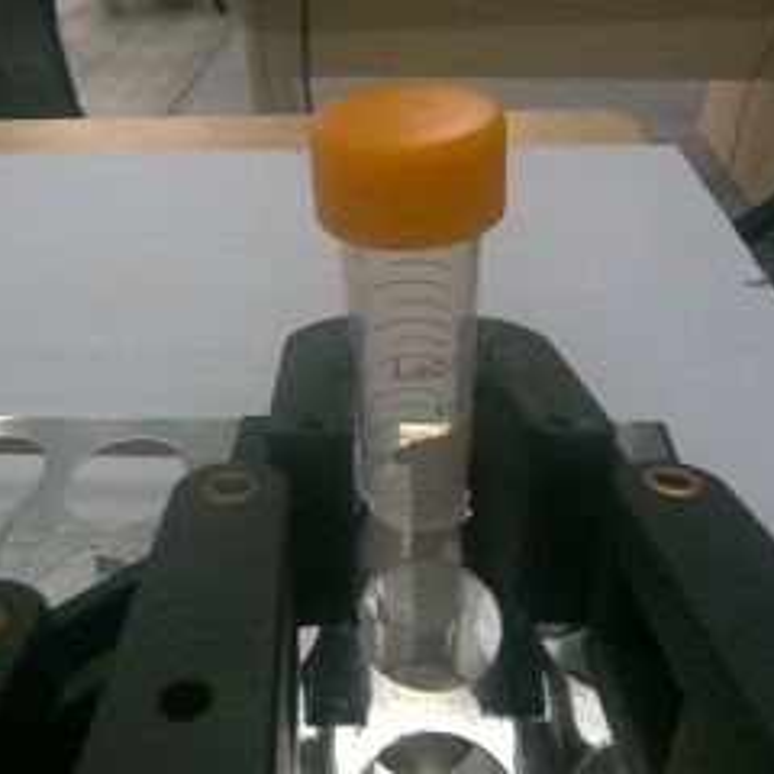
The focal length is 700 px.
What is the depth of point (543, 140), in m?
0.42
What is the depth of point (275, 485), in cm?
7.1
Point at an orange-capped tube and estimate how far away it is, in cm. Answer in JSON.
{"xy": [404, 137], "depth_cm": 6.1}
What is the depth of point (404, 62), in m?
1.44
